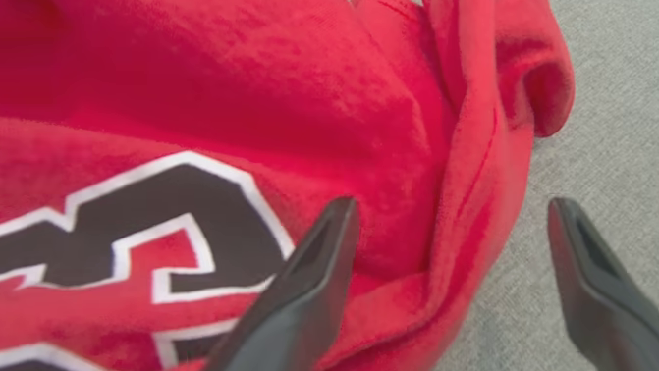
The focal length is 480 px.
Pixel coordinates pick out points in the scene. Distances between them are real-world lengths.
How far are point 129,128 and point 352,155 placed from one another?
54mm

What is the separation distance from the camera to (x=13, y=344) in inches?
3.76

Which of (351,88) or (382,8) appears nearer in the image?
(351,88)

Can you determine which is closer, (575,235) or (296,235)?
(575,235)

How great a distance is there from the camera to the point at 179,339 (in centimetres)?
9.8

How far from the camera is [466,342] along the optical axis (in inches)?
5.26

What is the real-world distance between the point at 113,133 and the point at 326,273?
0.213ft

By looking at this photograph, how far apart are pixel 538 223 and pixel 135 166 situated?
12.4 centimetres

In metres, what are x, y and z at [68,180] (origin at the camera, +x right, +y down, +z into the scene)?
(-0.057, -0.001, 0.121)

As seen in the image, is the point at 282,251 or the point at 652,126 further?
the point at 652,126

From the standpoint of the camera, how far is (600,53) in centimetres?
22.5

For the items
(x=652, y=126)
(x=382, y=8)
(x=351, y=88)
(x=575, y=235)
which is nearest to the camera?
(x=575, y=235)

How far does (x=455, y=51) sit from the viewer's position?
12.7cm

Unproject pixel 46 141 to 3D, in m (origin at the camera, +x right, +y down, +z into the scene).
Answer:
(-0.061, -0.010, 0.121)

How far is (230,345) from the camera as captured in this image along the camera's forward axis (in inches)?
2.95

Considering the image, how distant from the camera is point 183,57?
4.31 inches

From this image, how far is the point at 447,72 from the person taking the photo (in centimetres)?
13.0

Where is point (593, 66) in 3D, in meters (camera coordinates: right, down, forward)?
(0.129, -0.060, 0.217)

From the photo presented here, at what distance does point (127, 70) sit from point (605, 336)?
11.1 cm

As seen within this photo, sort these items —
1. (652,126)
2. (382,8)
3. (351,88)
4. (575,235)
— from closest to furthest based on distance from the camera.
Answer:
(575,235) < (351,88) < (382,8) < (652,126)

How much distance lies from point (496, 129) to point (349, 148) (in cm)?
3.7

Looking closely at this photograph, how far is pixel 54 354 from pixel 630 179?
0.194m

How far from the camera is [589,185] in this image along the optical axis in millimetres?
174
